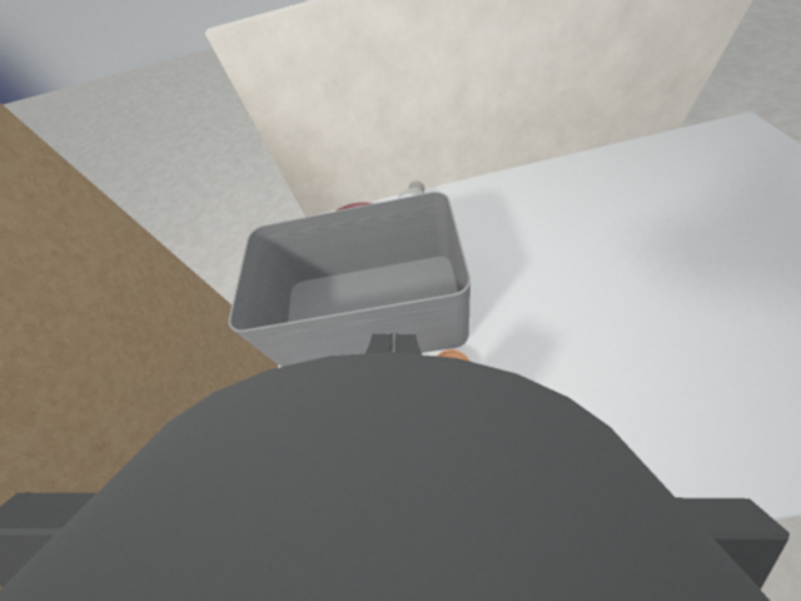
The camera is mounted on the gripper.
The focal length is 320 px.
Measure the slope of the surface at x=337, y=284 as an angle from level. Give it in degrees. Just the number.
0
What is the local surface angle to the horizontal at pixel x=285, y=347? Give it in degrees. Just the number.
90
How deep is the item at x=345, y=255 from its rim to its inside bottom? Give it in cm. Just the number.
13
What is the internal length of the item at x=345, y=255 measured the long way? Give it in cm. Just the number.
27
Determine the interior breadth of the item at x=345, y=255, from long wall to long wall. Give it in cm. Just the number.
16
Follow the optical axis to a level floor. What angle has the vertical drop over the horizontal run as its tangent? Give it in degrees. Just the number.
56
